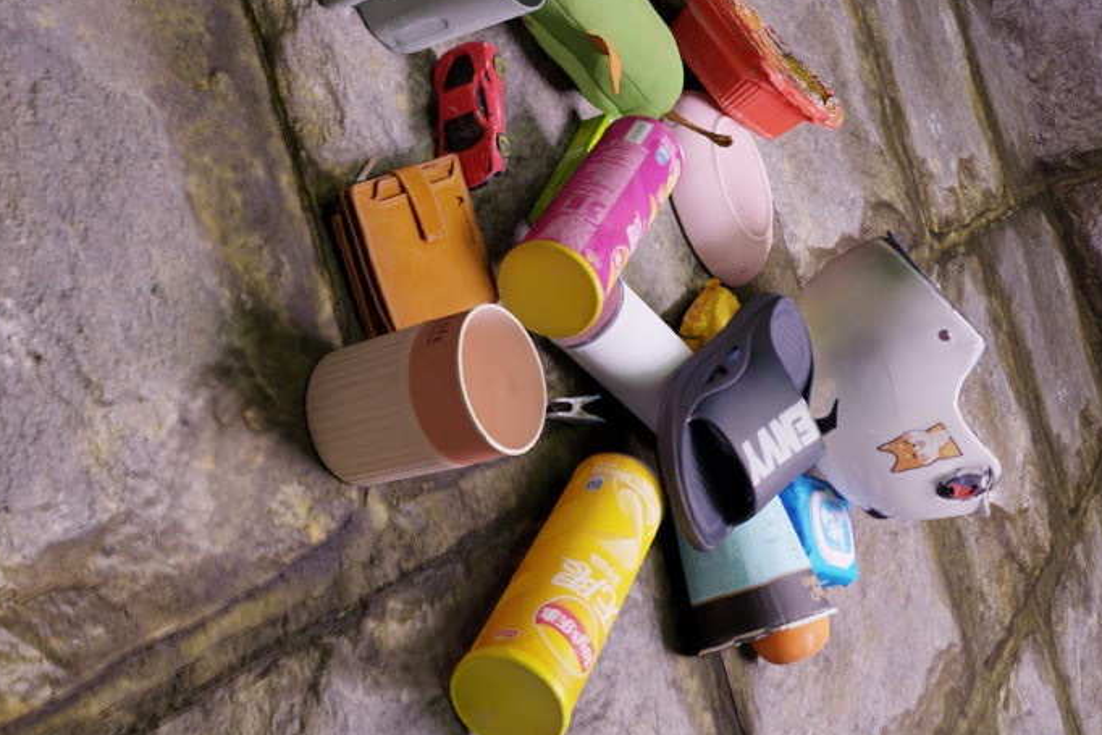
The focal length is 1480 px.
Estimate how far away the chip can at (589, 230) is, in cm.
103.8
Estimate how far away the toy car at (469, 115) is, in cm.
99.4
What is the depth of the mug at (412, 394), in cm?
82.5
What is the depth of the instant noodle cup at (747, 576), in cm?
112.7
